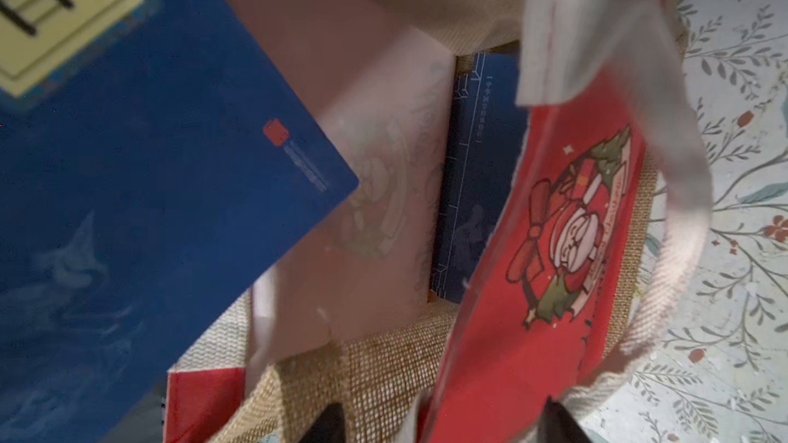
<question>How much should the hand move in the plane normal to the approach direction to point right at the blue book at [140, 165]?</question>
<answer>left by 3.4 inches, up by 2.1 inches</answer>
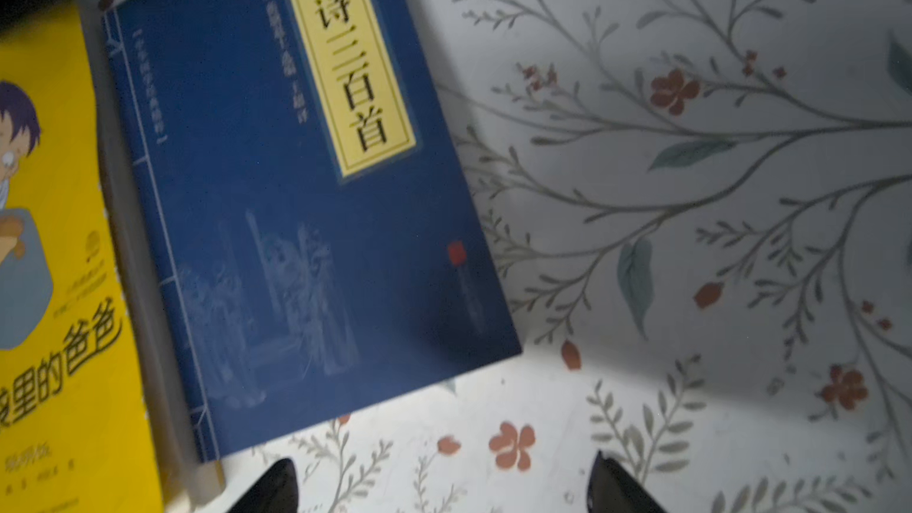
<question>How much should the hand move in the plane normal to the approach direction to point right at the blue book at [331, 292]?</question>
<answer>left by 1.8 inches, up by 0.4 inches</answer>
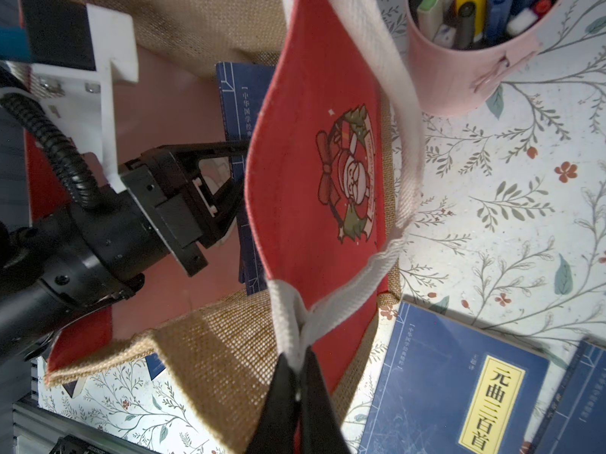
<question>How much should the hand move in the plane normal to the approach direction to point right at the pink pen cup?</question>
<answer>right by 4.6 inches, up by 3.7 inches</answer>
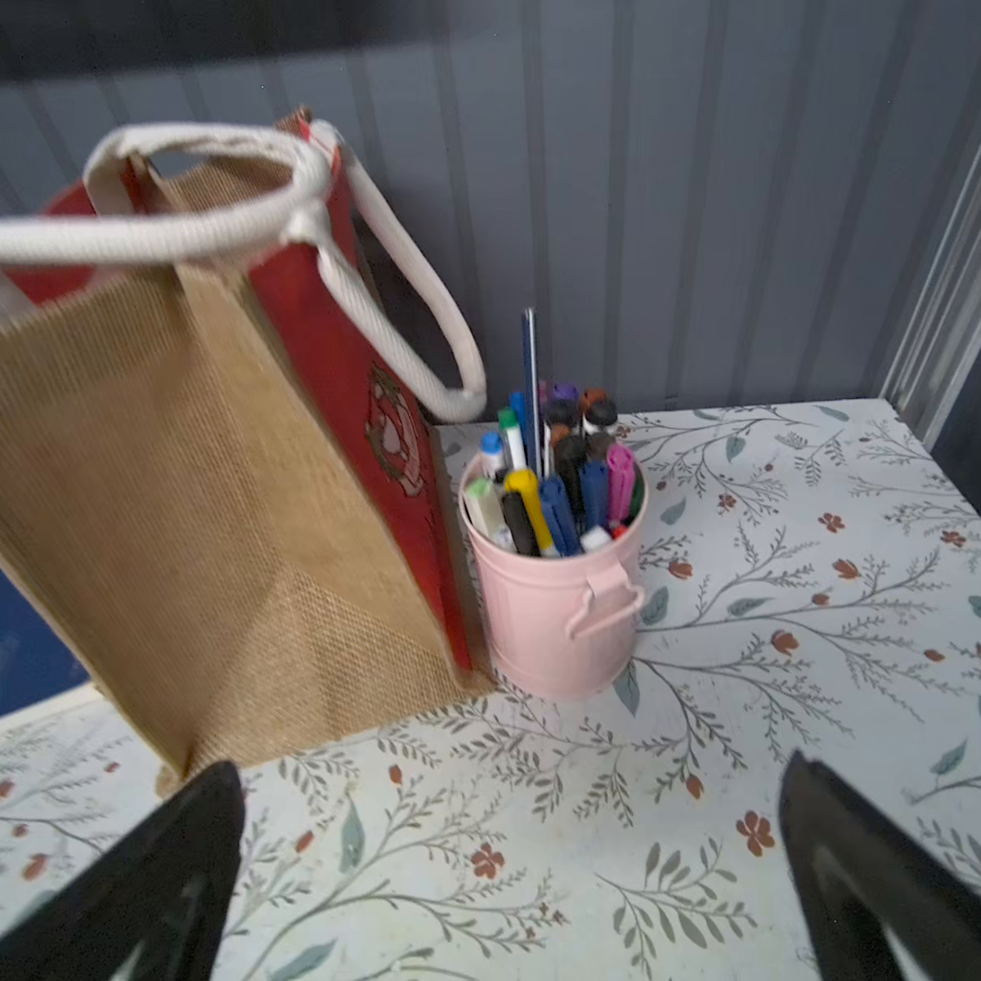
<question>How much should the hand move in the plane normal to the approach direction to point right at the canvas bag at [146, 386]?</question>
<answer>left by 5.5 inches, up by 1.1 inches</answer>
